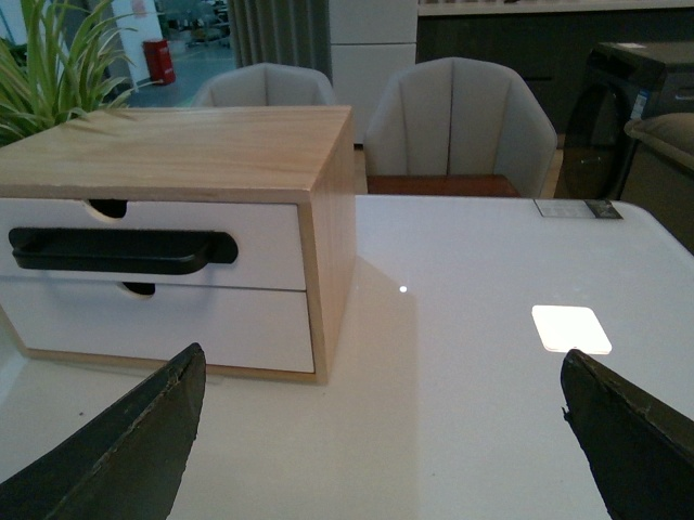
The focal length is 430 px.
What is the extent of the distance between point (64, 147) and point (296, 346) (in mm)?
316

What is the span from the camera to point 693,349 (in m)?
0.478

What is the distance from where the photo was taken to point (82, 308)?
413 mm

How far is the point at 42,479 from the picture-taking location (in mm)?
61

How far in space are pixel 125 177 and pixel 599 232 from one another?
70.2 centimetres

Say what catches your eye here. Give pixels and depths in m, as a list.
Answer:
- drawer [266, 243]: 0.345 m

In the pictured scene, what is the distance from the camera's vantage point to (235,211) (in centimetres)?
33.3

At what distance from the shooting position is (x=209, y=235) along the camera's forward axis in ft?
1.132

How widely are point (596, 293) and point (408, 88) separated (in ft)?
2.575

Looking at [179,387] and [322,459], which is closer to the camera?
[179,387]

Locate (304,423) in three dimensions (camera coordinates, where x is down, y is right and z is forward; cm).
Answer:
(14.9, -4.0, 40.4)

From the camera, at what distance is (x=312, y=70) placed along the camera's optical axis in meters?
1.201

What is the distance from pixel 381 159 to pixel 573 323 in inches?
29.63

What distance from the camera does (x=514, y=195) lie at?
106.5 cm

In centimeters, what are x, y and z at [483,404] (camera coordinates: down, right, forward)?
(13.7, 13.3, 42.1)

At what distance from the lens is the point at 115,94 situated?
732 mm

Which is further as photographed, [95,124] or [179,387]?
[95,124]

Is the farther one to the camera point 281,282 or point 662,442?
point 281,282
